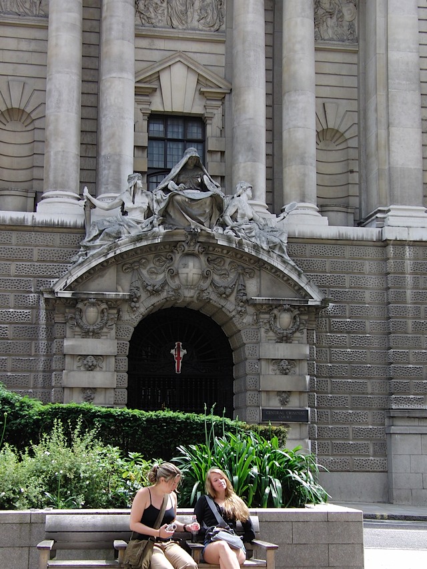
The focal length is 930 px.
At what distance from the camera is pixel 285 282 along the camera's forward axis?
25172 mm

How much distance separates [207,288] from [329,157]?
7456mm

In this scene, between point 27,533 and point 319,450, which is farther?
point 319,450

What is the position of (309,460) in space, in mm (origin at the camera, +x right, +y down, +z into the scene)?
(1544, 2820, 14828)

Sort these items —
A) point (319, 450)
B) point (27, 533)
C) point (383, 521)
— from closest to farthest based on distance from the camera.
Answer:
1. point (27, 533)
2. point (383, 521)
3. point (319, 450)

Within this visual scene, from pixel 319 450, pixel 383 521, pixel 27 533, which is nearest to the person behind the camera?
pixel 27 533

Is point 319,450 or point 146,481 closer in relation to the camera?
point 146,481

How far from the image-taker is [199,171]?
1016 inches

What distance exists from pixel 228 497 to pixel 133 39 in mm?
19265

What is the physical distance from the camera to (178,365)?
2602 cm

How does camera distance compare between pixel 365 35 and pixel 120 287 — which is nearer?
pixel 120 287

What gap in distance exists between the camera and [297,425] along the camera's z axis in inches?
976

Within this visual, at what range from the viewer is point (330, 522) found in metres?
12.7

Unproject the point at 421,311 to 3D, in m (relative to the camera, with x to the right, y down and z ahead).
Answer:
(6.06, 0.80, 26.92)

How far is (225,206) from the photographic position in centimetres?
2541

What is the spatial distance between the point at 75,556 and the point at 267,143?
19.2m

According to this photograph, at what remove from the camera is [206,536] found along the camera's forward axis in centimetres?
1105

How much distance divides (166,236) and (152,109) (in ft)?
19.5

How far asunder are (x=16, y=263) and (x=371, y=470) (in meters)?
11.4

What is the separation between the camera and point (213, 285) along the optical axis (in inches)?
991

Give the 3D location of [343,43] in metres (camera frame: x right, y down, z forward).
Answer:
(4.23, -7.88, 30.20)

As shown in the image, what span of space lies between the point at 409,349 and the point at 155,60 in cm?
1184

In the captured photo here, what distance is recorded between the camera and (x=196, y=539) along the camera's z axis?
36.9 ft
